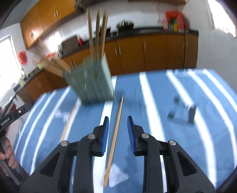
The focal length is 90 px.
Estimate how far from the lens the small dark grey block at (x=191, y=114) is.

0.192 meters

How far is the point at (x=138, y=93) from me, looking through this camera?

0.313 meters

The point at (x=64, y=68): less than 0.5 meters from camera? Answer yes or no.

yes

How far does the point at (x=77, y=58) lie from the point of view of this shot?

1.269 meters

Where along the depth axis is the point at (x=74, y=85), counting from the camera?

0.260 meters

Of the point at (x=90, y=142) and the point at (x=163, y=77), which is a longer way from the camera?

the point at (x=163, y=77)

